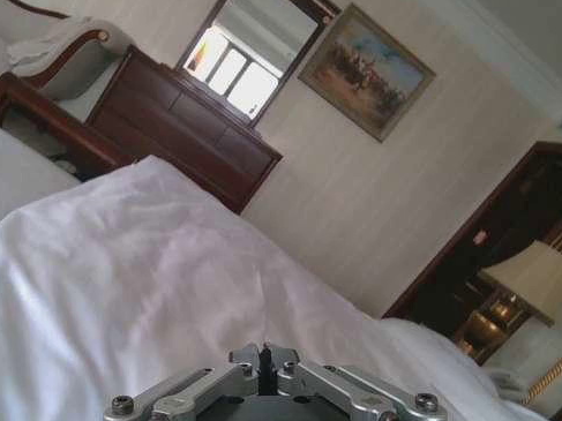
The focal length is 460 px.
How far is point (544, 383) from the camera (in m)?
2.227
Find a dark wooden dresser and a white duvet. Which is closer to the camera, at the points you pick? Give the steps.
Dark wooden dresser: pixel (149, 111), depth ≈ 285.1 cm
White duvet: pixel (124, 280), depth ≈ 60.9 cm
Comparison: 60.9 < 285.1
Closer: white duvet
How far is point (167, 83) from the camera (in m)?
2.809
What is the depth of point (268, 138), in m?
3.383
